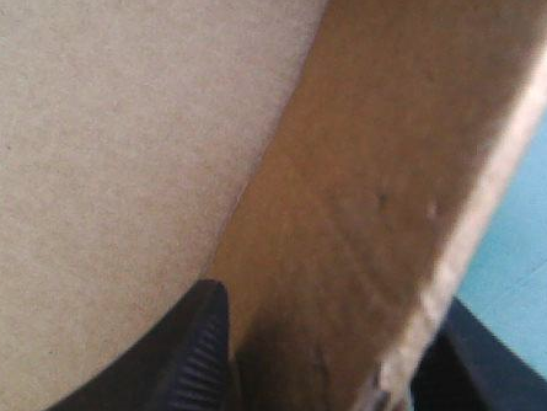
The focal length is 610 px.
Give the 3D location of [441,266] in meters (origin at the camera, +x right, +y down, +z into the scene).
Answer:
(0.019, 0.007, 0.070)

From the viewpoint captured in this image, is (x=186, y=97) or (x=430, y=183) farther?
(x=186, y=97)

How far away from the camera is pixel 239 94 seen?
171 mm

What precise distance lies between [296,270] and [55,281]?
0.105m

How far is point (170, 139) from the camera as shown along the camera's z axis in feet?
0.579

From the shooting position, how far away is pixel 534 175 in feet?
0.537

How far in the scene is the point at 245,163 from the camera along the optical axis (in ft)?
0.572

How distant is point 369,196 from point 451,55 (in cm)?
2.4

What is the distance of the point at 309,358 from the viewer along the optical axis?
0.310 ft

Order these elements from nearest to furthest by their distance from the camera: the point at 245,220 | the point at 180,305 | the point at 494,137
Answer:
the point at 494,137, the point at 180,305, the point at 245,220

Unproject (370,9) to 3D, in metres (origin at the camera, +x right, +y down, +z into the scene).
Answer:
(0.020, -0.041, 0.124)

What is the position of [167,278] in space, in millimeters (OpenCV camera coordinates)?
(-31, 21, 184)

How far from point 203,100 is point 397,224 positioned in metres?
0.104

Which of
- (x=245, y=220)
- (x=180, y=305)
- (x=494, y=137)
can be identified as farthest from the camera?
(x=245, y=220)

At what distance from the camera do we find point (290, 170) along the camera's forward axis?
0.139 metres

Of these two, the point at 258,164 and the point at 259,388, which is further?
the point at 258,164

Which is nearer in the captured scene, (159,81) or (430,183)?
(430,183)

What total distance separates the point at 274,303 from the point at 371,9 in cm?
6.3

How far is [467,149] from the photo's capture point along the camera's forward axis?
70mm

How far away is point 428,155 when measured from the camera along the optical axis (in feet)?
0.258

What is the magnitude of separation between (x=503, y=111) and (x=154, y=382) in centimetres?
5.6

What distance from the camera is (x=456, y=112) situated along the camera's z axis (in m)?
0.075

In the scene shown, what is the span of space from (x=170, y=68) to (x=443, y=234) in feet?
0.399
